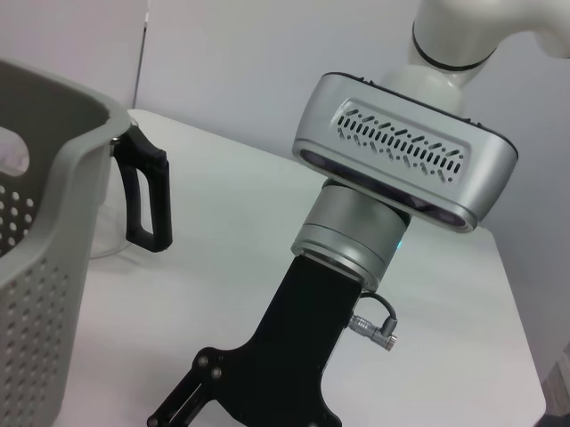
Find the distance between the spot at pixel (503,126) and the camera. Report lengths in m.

About 0.779 meters.

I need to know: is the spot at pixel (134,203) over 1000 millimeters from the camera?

No.

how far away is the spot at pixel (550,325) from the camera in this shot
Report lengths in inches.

That's 34.9 inches.

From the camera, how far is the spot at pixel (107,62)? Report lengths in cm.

Close to 75.6 centimeters.

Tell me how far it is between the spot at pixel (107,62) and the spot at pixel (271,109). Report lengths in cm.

It's about 24.6 centimeters.

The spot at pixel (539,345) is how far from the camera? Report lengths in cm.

90.5 centimeters from the camera.

